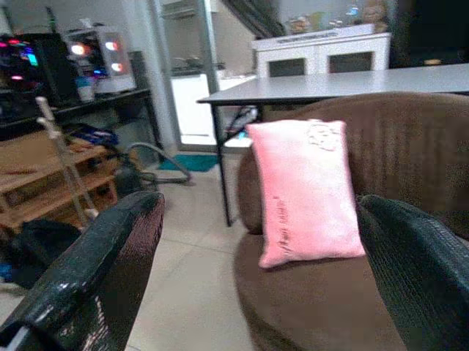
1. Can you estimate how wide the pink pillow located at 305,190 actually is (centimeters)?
23.5 centimeters
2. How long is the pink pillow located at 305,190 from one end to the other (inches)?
14.5 inches
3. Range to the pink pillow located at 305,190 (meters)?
0.739 meters
